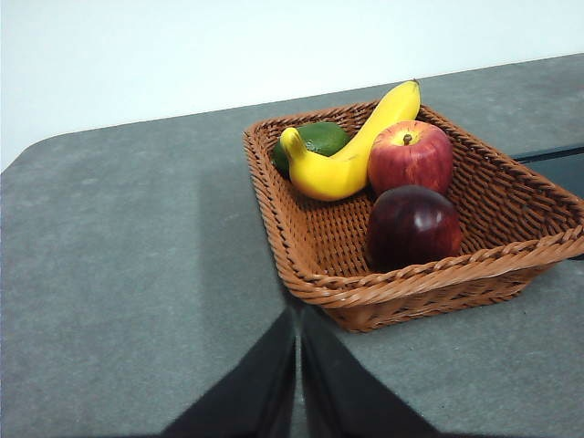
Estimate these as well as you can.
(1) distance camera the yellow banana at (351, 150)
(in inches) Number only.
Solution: 15.2
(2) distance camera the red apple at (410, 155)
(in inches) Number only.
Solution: 12.8
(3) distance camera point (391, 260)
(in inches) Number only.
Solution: 10.8
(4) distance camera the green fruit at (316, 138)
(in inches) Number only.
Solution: 16.0
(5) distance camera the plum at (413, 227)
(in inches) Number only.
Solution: 10.3
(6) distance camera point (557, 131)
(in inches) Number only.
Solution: 19.8
